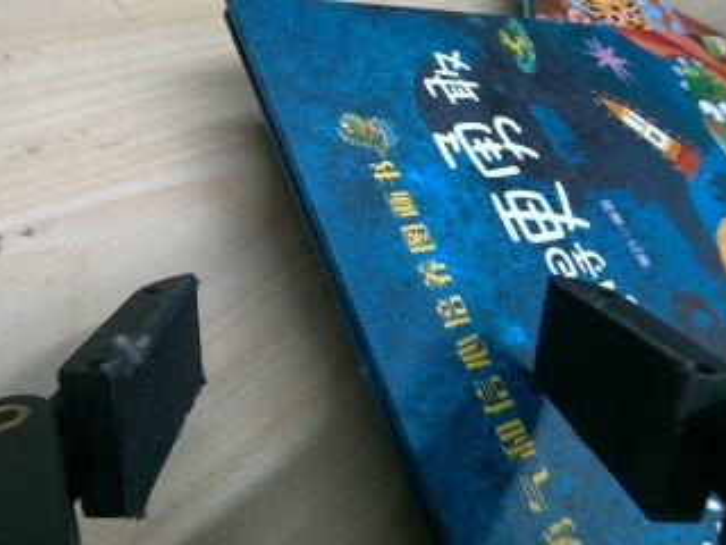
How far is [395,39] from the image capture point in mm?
153

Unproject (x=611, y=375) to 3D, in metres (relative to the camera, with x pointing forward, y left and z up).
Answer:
(0.079, -0.038, -0.016)

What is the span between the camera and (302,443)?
0.387 ft

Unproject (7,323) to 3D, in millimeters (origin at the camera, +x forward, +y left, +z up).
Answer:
(103, 78, -11)

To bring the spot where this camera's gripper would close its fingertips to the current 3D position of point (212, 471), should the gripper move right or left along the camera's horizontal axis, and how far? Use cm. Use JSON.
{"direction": "left", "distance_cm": 3.5}

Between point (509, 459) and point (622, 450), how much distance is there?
18 mm

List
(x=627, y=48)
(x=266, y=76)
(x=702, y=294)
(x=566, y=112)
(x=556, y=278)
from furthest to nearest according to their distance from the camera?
(x=627, y=48)
(x=566, y=112)
(x=702, y=294)
(x=266, y=76)
(x=556, y=278)

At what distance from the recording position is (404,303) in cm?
9.4

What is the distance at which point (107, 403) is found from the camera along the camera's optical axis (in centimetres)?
6.0

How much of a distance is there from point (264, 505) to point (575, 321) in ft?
0.25

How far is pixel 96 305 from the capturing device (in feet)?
0.37

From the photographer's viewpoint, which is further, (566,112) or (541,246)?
(566,112)

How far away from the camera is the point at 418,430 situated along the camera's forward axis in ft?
0.27

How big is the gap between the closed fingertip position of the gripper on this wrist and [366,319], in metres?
0.02

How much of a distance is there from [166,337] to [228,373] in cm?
4.6

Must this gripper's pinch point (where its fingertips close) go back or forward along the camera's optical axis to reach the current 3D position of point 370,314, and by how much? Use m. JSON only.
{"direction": "back", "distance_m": 0.023}

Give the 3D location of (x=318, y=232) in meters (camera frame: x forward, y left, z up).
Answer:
(0.096, 0.009, 0.008)

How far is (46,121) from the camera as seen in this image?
128mm

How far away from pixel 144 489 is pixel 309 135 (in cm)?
7.5

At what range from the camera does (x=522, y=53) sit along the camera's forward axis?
17.7 cm

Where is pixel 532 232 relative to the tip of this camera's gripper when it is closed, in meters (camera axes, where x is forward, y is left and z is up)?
(0.007, -0.039, 0.017)

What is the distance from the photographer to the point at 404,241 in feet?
0.33

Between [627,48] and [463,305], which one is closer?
[463,305]

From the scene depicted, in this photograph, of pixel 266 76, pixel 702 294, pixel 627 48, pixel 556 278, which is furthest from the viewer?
pixel 627 48

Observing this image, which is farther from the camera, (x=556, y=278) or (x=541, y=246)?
(x=541, y=246)

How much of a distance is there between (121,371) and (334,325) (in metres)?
0.08

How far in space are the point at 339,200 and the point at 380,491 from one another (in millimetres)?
71
